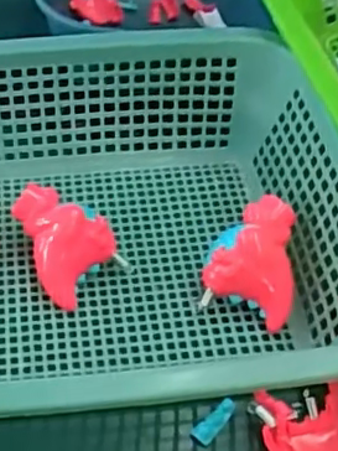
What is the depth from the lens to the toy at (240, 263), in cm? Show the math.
Edge pixels: (269, 194), (269, 333)
True span across the view ≈ 8.8 cm
Span in the image = 333 − 194 = 139 px
Focal length ≈ 730 px
Depth = focal length × true span / span in the image = 730 × 8.8 / 139 = 46.2 cm
